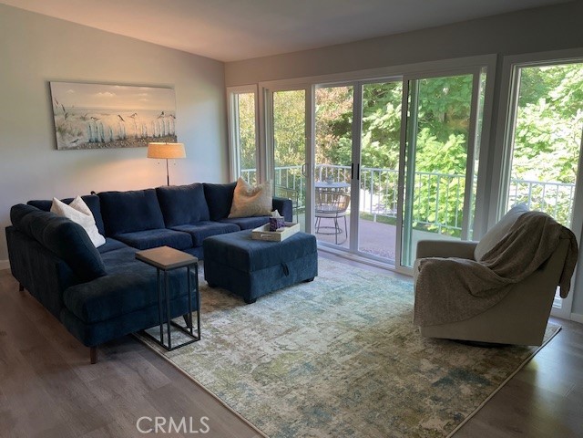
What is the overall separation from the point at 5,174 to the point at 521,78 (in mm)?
5034

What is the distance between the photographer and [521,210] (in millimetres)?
3266

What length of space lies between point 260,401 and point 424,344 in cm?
126

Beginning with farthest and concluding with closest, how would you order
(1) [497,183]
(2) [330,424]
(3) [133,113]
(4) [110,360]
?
1. (3) [133,113]
2. (1) [497,183]
3. (4) [110,360]
4. (2) [330,424]

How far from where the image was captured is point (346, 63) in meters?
4.79

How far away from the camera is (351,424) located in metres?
2.24

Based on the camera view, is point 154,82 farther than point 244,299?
Yes

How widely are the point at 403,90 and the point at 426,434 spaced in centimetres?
318

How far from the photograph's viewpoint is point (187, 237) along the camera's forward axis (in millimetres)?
4574

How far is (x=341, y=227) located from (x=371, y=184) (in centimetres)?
90

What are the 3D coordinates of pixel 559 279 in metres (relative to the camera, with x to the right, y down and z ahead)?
(1.69, 0.38, 2.78)

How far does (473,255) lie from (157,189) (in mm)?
3351

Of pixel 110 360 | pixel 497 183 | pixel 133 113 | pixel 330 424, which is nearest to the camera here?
pixel 330 424

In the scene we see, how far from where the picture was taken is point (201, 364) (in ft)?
9.24

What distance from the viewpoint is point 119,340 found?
3.16 m

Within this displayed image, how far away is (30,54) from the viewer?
4664 mm

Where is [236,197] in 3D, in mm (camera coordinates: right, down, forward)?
(-662, -257, 5309)

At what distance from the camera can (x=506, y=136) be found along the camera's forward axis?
365cm

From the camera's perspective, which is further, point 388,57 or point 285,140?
point 285,140

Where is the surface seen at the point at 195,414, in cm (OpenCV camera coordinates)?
(-51, 104, 235)

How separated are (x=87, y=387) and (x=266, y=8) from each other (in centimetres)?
331

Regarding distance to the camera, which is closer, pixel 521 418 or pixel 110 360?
pixel 521 418

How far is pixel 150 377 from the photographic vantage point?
8.82ft
